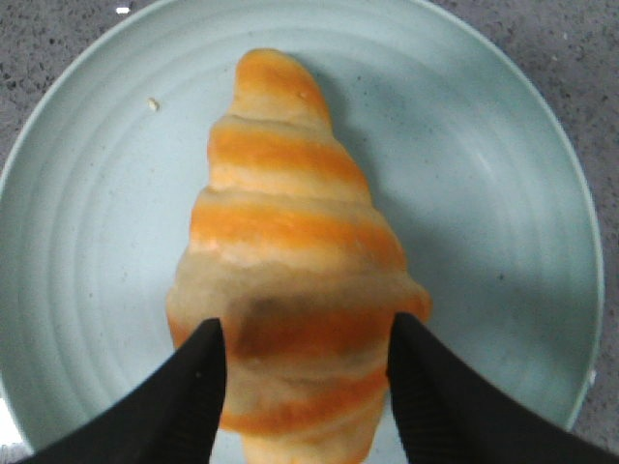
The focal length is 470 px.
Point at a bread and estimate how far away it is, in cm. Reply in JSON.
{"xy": [293, 258], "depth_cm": 13.5}
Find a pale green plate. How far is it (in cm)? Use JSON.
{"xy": [467, 159], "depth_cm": 18.3}
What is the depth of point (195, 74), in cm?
17.6
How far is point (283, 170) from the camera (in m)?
0.14
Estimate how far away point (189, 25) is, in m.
0.17
